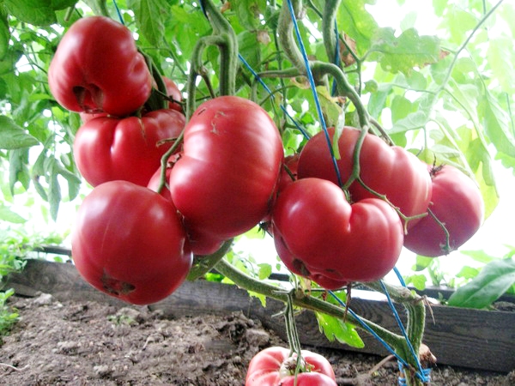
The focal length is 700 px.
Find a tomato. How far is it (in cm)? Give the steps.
Location: (227, 168)
Edges: (204, 252), (244, 99)
Span in pixels = sqrt((244 - 204)^2 + (252 - 99)^2) = 158 px
True span ≈ 12.3 cm
Distance = focal length * true span / span in pixels = 700 * 12.3 / 158 = 54.5 cm
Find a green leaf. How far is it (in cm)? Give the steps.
Location: (404, 50)
Edges: (370, 49), (439, 51)
Span in pixels = sqrt((439 - 370)^2 + (51 - 49)^2) = 69 px
True span ≈ 7.3 cm
Distance = focal length * true span / span in pixels = 700 * 7.3 / 69 = 74.1 cm
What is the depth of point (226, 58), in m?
0.603
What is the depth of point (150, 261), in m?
0.540
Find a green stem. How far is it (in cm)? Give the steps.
Location: (342, 87)
Edges: (318, 61), (369, 125)
Span in pixels = sqrt((369 - 318)^2 + (125 - 61)^2) = 82 px
True span ≈ 7.3 cm
Distance = focal length * true span / span in pixels = 700 * 7.3 / 82 = 62.3 cm
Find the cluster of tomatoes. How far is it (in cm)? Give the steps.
Location: (233, 181)
Edges: (75, 143), (467, 236)
Span in pixels = sqrt((467 - 75)^2 + (236 - 143)^2) = 403 px
True span ≈ 32.2 cm
Distance = focal length * true span / span in pixels = 700 * 32.2 / 403 = 55.9 cm
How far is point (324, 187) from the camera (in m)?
0.547
